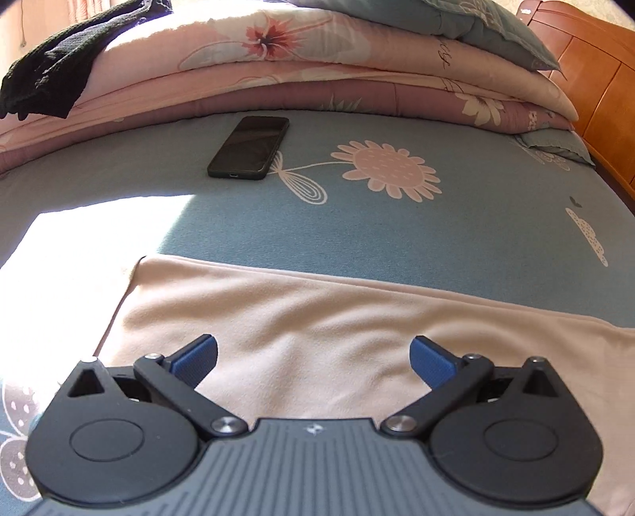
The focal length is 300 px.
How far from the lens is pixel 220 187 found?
0.313m

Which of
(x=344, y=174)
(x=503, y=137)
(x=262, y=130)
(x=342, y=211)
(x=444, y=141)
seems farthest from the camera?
(x=503, y=137)

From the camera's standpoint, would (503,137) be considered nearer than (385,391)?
No

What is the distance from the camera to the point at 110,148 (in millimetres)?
364

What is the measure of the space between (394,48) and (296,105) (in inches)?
8.03

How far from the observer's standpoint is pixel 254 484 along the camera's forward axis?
0.043 metres

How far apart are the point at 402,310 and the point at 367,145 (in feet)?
0.916

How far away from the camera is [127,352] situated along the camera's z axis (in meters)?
0.180

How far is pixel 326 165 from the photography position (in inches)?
13.95

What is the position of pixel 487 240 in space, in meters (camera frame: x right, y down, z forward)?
(0.204, -0.033, 0.304)

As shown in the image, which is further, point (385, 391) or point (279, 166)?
point (279, 166)

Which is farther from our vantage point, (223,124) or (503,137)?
(503,137)

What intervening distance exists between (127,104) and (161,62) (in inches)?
3.50

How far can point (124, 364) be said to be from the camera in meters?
0.174

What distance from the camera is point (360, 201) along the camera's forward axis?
12.40 inches

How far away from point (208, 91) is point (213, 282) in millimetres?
351

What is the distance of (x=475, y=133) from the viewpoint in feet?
1.723

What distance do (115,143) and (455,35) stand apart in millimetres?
644

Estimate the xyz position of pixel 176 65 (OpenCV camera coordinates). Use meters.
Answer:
(-0.212, -0.313, 0.340)

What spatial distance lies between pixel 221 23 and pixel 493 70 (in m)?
0.540

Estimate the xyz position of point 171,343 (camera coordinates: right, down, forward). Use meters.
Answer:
(-0.101, 0.053, 0.188)

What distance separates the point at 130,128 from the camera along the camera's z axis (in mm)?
397

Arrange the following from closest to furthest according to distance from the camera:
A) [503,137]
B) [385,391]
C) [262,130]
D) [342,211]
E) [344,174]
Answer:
[385,391] < [342,211] < [344,174] < [262,130] < [503,137]
